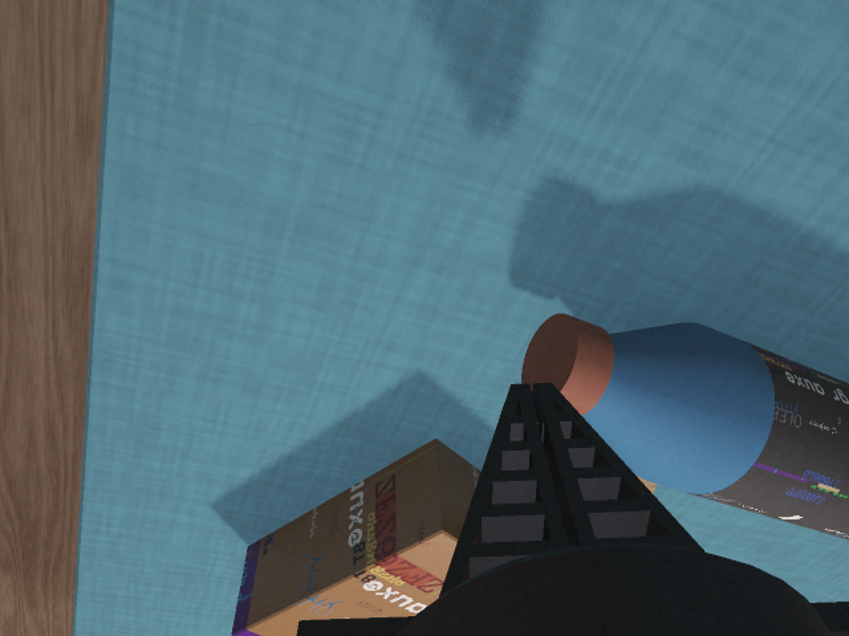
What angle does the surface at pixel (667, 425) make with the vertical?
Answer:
About 61°.
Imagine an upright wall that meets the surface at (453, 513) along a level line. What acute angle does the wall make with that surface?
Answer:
About 0°.
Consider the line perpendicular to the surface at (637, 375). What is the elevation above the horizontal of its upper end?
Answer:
About 34°.
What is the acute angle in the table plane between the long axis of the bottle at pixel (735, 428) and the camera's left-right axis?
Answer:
About 26°.
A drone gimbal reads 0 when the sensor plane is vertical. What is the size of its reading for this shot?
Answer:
About 50°.
